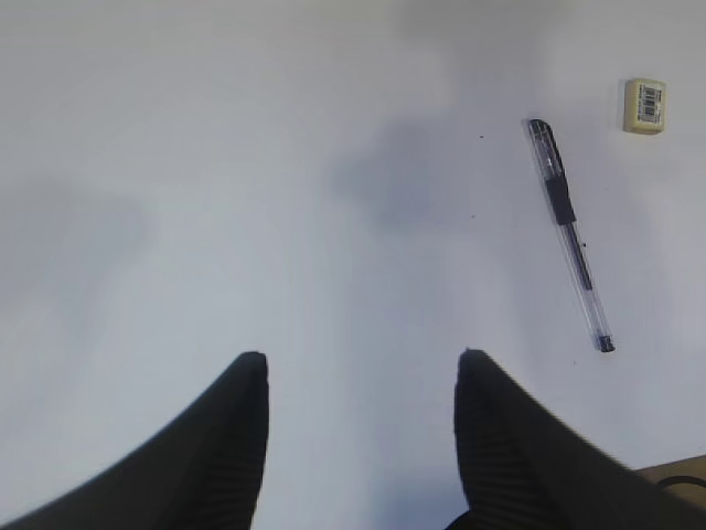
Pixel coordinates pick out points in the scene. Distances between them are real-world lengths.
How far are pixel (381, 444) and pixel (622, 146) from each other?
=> Around 9.6 inches, point to point.
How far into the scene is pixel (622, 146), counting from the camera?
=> Somewhere near 14.1 inches.
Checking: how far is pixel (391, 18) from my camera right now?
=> The depth is 13.4 inches.
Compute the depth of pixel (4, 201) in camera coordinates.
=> Estimated at 11.7 inches.
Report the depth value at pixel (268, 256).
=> About 12.5 inches.
